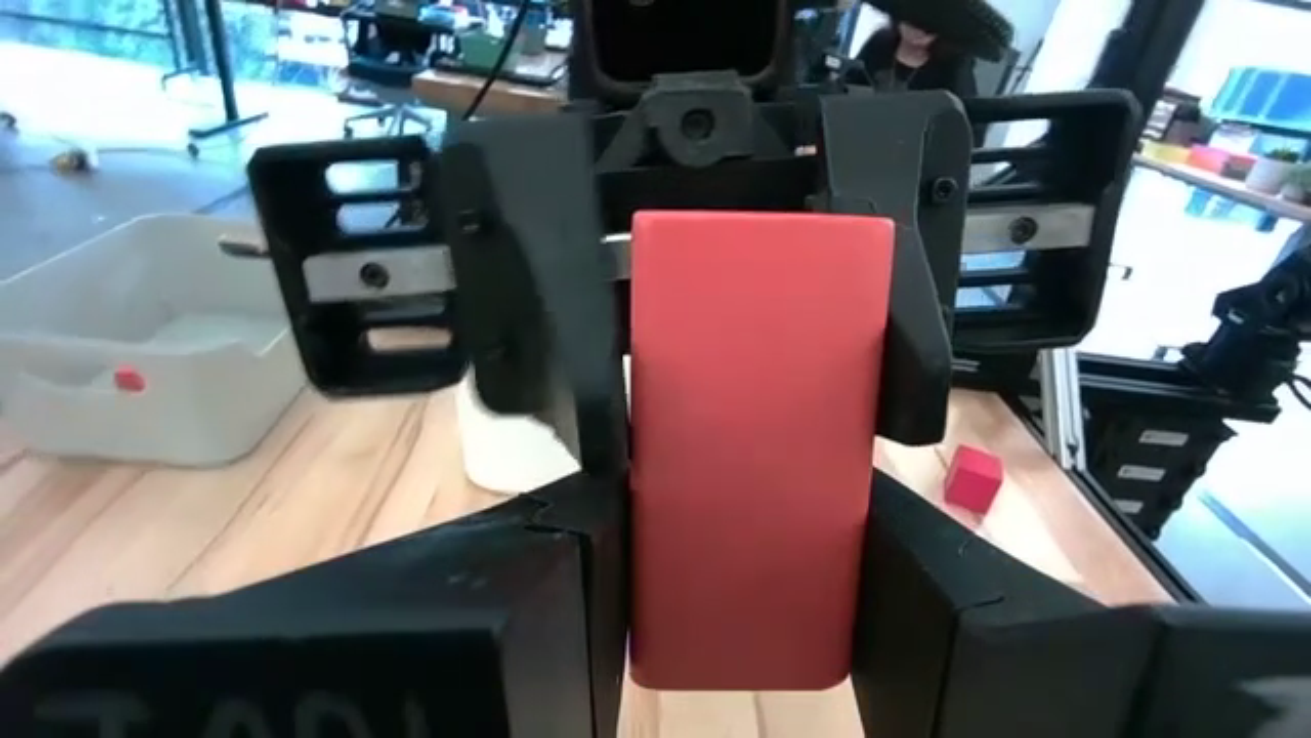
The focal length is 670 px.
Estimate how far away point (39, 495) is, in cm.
35.2
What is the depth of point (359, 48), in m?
3.67
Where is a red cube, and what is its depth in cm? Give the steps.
Pixel: (976, 472)
Edges: (964, 506), (983, 452)
Span in pixels = sqrt((983 - 964)**2 + (506 - 452)**2) = 57 px
Physical span ~ 4.0 cm
Depth = focal length * physical span / span in pixels = 670 * 4.0 / 57 = 47.0 cm
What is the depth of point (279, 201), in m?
0.14
